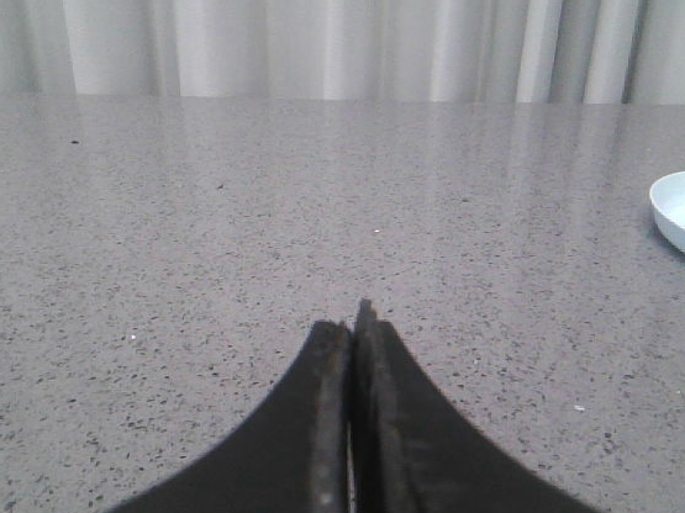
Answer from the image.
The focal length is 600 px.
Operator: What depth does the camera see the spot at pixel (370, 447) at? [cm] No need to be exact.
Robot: About 9 cm
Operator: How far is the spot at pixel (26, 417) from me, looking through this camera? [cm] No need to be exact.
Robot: About 23 cm
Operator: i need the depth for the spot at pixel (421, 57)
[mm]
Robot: About 737 mm
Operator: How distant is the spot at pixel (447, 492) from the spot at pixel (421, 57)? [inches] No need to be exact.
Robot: About 29 in
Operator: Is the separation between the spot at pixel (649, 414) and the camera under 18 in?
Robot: Yes
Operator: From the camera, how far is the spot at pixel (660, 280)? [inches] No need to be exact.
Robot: About 13 in
